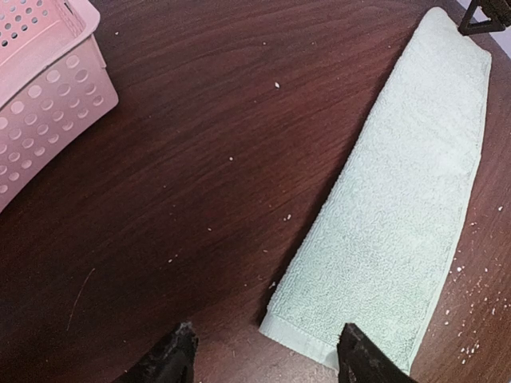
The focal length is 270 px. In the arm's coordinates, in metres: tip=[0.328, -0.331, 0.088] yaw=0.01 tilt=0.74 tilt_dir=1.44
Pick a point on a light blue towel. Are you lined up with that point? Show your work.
Light blue towel: pixel (370, 266)
Where the gripper would land, going straight down: (249, 315)
Error right in the picture ≈ 0.085 m
Error up in the picture ≈ 0.031 m
Picture right, in the arm's axes = (cos(yaw), sin(yaw)) = (cos(0.01), sin(0.01)) = (1.000, 0.010)
Picture up, in the arm's axes = (-sin(yaw), cos(yaw)) = (-0.010, 1.000)
Move = error right × picture right + error up × picture up = 0.085 × (1.000, 0.010) + 0.031 × (-0.010, 1.000) = (0.085, 0.032) m
New position = tip + move = (0.328, -0.331) + (0.085, 0.032) = (0.413, -0.299) m
Distance to move = √(0.085² + 0.032²) = 0.091 m
Lined up (within 0.02 m)? 0.091 ≥ 0.02, so no
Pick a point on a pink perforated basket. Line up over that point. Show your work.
Pink perforated basket: pixel (57, 89)
Where the gripper would land, going straight down: (249, 315)
Error right in the picture ≈ -0.132 m
Error up in the picture ≈ 0.126 m
Picture right, in the arm's axes = (cos(yaw), sin(yaw)) = (cos(0.01), sin(0.01)) = (1.000, 0.010)
Picture up, in the arm's axes = (-sin(yaw), cos(yaw)) = (-0.010, 1.000)
Move = error right × picture right + error up × picture up = -0.132 × (1.000, 0.010) + 0.126 × (-0.010, 1.000) = (-0.133, 0.125) m
New position = tip + move = (0.328, -0.331) + (-0.133, 0.125) = (0.195, -0.206) m
Distance to move = √((-0.133)² + 0.125²) = 0.183 m
Lined up to begin with (within 0.02 m)? 0.183 ≥ 0.02, so no
